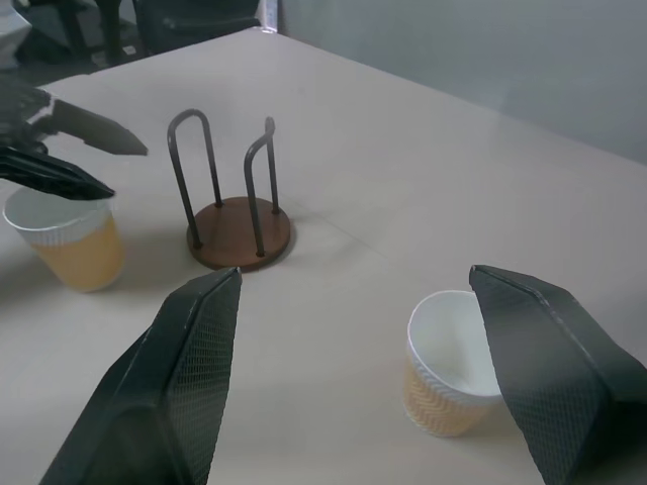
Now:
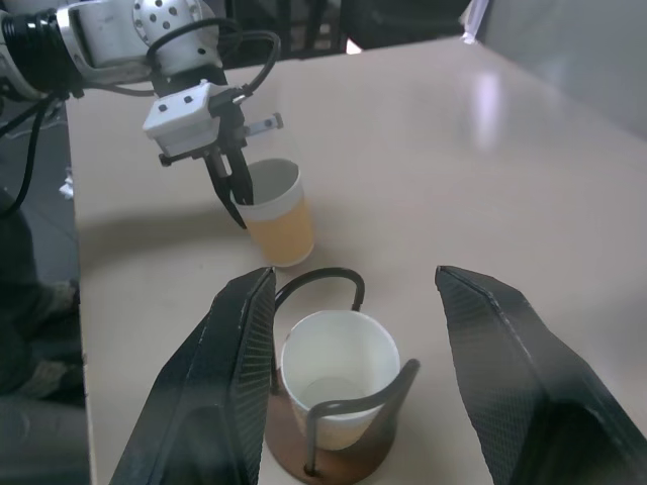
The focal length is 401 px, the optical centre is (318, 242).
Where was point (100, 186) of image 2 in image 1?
out of view
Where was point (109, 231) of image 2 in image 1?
out of view
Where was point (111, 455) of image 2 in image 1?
out of view
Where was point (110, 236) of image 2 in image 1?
out of view
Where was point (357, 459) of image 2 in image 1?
hidden
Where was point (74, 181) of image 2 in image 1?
out of view
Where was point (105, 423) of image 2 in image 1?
out of view
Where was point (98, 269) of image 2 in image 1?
out of view
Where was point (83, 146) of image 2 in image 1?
out of view
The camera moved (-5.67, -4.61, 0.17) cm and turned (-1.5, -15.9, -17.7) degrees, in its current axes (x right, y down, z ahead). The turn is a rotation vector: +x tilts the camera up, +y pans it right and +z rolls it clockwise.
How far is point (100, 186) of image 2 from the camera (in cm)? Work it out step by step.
In image 1: out of view, so can't triangulate
Estimated depth: about 48.6 cm
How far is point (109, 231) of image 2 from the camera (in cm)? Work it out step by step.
In image 1: out of view, so can't triangulate
Estimated depth: about 43.5 cm
